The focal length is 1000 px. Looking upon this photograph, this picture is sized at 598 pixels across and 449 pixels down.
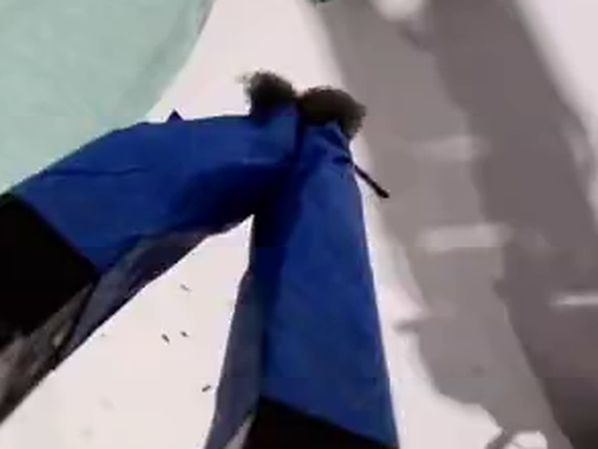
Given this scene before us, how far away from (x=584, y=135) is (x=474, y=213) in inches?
1.50

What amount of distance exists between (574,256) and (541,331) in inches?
1.09

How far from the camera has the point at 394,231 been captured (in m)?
0.292

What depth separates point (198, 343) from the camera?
13.94 inches

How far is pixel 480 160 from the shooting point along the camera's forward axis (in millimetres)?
273

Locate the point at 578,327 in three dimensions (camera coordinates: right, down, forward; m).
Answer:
(0.080, 0.029, 0.290)

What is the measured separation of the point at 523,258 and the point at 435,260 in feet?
0.082

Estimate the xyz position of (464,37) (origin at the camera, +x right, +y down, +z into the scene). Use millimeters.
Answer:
(43, -48, 257)

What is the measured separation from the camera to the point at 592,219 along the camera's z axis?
0.893 feet

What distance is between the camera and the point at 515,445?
12.50 inches

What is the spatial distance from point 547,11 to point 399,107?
0.155 feet

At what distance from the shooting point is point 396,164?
0.923 feet

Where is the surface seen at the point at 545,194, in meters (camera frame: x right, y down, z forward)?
(0.067, -0.008, 0.273)

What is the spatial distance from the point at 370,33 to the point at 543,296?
91 millimetres

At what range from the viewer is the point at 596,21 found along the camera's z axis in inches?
9.64

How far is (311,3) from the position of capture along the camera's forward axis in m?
0.264

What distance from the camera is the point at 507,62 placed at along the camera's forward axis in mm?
256
